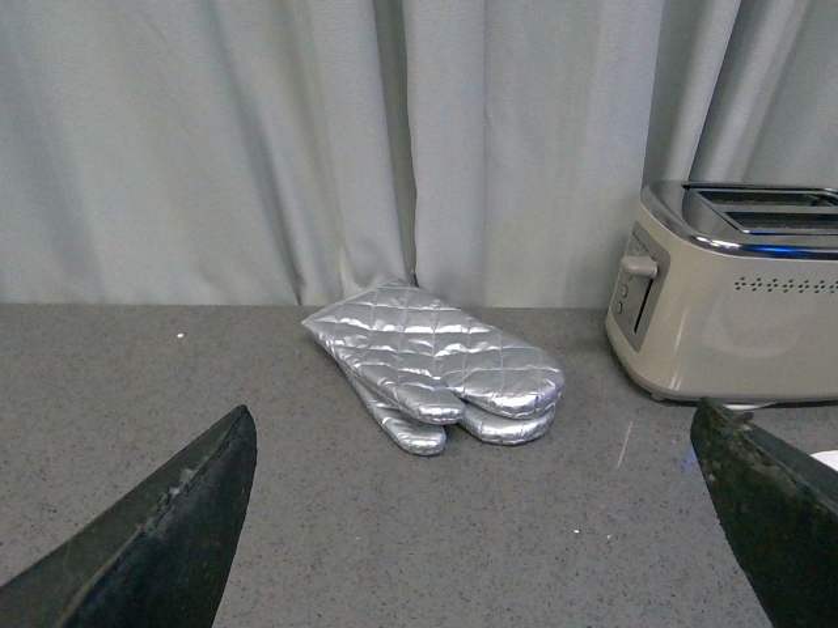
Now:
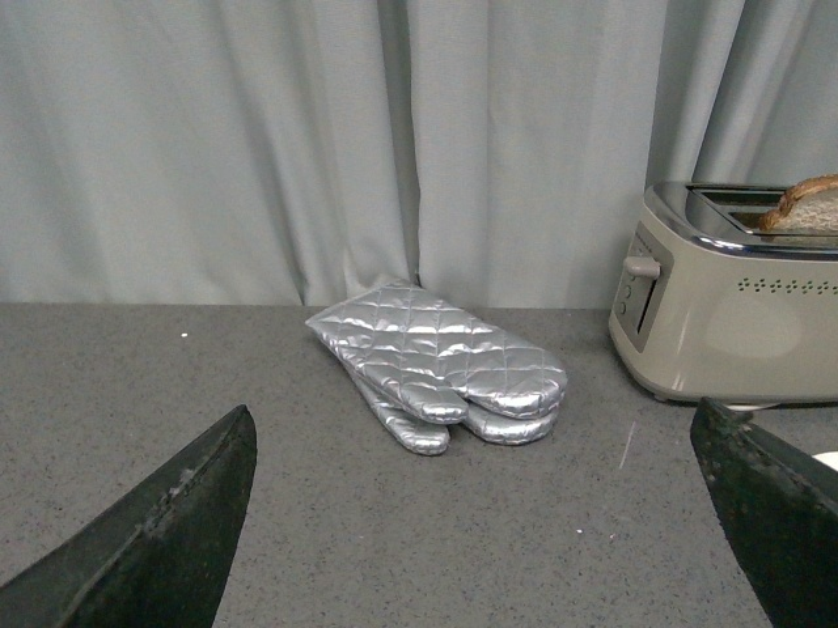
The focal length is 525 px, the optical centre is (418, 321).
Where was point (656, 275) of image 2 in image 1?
[653, 274]
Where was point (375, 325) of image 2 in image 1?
[371, 325]
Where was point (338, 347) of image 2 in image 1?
[334, 347]
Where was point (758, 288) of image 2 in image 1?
[755, 287]
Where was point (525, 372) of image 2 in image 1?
[522, 372]
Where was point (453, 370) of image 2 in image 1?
[450, 370]
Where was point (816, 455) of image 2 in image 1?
[814, 455]
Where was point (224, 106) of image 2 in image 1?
[219, 105]
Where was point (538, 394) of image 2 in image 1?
[535, 394]
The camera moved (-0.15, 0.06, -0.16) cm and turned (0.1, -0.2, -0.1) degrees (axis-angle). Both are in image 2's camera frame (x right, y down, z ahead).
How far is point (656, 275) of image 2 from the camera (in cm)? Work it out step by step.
Match in image 1: (653, 274)
Lens distortion: small
Without the rotation = (653, 274) rotated by (-0.1, 0.2, 0.1) degrees = (655, 275)
Parallax in x = 655 - 656 = -1 px, too small to triangulate
Estimated depth ≈ 47.6 cm
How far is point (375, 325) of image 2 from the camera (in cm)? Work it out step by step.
Match in image 1: (371, 325)
Lens distortion: small
Without the rotation = (371, 325) rotated by (-0.1, 0.2, 0.1) degrees = (373, 326)
Parallax in x = 373 - 375 = -2 px, too small to triangulate
Estimated depth ≈ 57.3 cm
